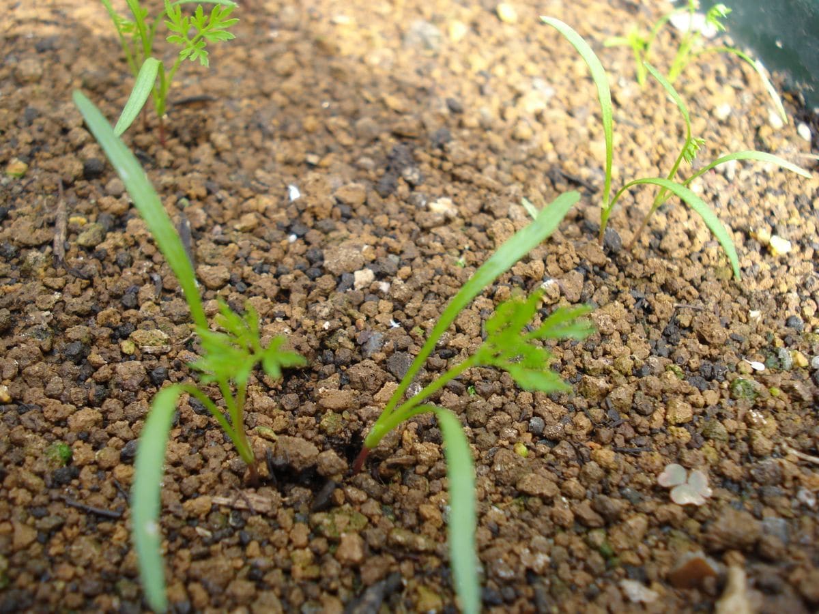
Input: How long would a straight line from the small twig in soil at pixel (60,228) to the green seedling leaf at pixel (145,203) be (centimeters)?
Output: That's roughly 3.7 cm.
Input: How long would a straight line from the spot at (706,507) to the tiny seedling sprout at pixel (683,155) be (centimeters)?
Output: That's roughly 4.5 cm.
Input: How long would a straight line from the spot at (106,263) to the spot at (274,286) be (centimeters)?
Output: That's roughly 2.1 cm.
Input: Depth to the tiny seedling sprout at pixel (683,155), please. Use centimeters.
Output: Close to 11.7 cm.
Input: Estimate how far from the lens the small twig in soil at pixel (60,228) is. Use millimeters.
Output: It's 118 mm away.
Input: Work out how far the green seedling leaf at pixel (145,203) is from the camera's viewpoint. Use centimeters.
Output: 8.8 cm or so.
